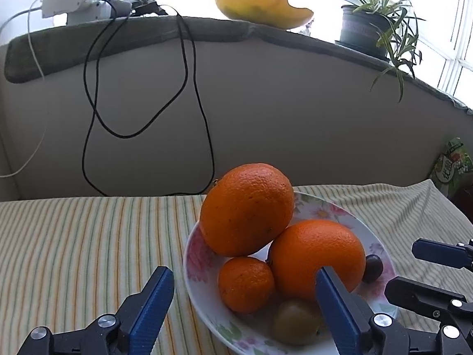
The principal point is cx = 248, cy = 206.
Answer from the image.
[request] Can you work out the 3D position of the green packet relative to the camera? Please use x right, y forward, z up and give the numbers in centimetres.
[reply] (67.1, 59.9, 12.5)
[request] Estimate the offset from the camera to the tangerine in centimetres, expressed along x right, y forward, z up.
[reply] (0.1, 15.0, -4.9)
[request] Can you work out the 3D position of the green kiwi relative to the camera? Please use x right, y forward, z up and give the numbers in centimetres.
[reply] (3.2, 14.3, -7.3)
